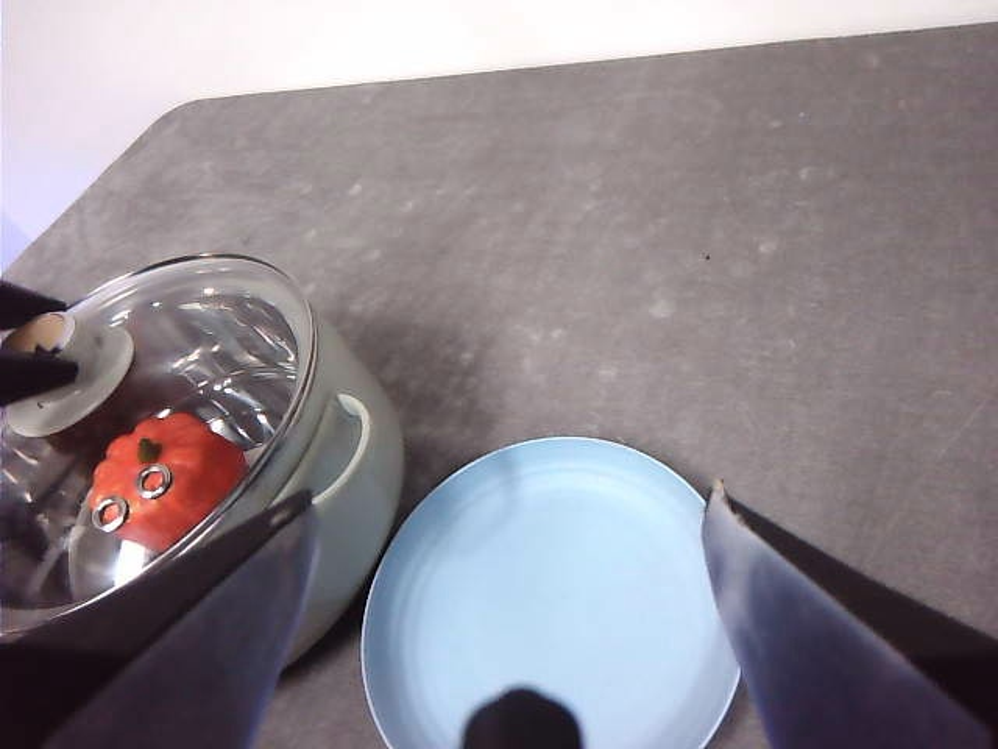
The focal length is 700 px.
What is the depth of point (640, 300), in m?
0.502
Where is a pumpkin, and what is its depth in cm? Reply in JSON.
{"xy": [164, 475], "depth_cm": 38.0}
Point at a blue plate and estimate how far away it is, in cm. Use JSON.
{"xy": [546, 573], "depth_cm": 39.3}
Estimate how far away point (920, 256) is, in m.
0.454
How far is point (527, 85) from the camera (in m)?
0.740
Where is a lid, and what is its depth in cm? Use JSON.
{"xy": [192, 350], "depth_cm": 47.1}
